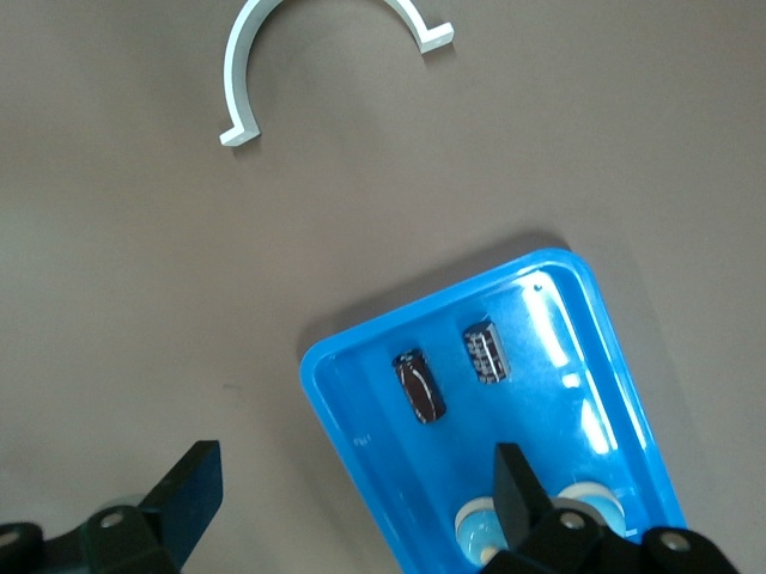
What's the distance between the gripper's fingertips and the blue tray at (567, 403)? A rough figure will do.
0.32 m.
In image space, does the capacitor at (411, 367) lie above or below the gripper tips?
Above.
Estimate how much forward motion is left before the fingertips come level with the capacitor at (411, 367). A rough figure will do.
0.24 m.
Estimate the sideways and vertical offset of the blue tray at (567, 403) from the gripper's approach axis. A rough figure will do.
0.18 m to the right, then 0.06 m down.
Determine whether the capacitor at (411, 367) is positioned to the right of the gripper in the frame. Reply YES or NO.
YES.
